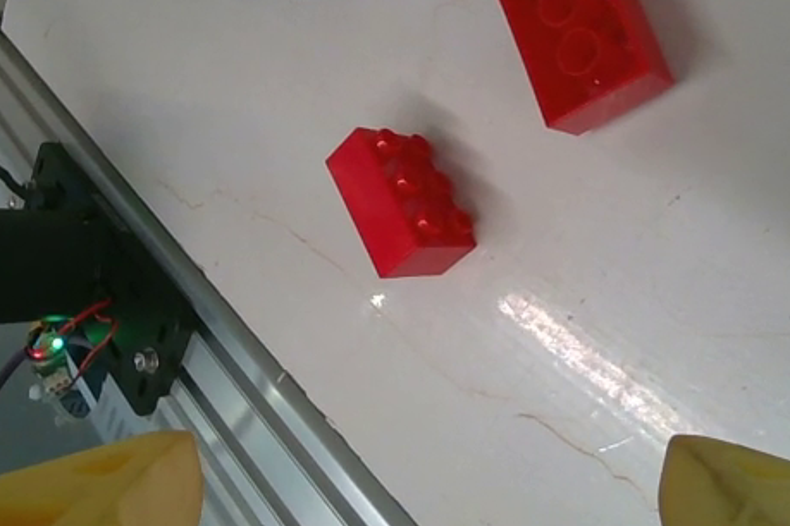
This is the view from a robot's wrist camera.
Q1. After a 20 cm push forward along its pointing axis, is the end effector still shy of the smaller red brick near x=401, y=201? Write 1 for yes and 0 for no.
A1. 0

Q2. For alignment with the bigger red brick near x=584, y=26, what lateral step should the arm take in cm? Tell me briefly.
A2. 4.2 cm to the right.

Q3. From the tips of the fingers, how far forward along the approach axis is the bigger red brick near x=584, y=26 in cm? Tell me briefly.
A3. 12.0 cm.

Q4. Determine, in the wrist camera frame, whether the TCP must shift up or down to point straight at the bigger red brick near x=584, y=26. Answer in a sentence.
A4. It's up.

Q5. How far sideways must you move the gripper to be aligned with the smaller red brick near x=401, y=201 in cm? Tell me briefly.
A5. About 0.9 cm to the left.

